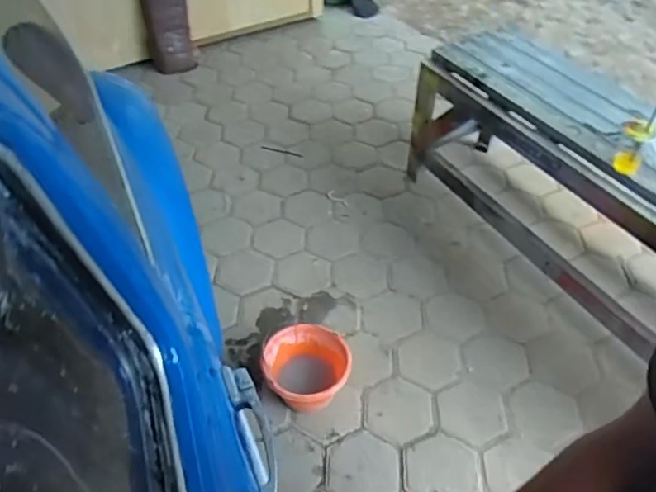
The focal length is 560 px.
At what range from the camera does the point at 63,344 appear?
15.26 inches

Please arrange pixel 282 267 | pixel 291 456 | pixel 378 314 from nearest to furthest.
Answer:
pixel 291 456 < pixel 378 314 < pixel 282 267

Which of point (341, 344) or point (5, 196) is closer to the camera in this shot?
point (5, 196)

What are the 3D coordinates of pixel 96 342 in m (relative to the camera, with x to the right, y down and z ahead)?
(-0.200, 0.083, 0.469)

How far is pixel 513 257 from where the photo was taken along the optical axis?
1.908 meters

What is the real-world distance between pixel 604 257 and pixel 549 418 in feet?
2.279

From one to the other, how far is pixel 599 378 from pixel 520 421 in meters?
0.283

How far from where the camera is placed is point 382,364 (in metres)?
1.687

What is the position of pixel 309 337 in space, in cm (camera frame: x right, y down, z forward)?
(-5.5, 26.6, 160.0)

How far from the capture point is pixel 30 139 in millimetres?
411

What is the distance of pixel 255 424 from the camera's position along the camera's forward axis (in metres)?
0.686

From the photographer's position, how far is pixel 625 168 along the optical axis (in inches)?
58.92

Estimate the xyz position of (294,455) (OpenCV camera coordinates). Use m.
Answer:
(-0.091, 0.564, 1.471)

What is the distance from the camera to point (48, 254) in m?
0.429

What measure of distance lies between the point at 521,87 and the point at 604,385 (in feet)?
3.016

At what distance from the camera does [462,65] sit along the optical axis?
188.7cm

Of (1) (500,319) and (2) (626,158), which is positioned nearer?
(2) (626,158)

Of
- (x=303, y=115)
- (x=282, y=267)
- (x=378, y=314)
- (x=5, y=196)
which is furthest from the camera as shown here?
(x=303, y=115)

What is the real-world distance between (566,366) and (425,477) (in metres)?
0.556

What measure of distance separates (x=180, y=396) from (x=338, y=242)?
4.921ft

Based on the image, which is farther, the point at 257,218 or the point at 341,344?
the point at 257,218

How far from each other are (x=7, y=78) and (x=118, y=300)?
0.681ft

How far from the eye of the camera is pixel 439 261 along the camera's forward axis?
1955mm
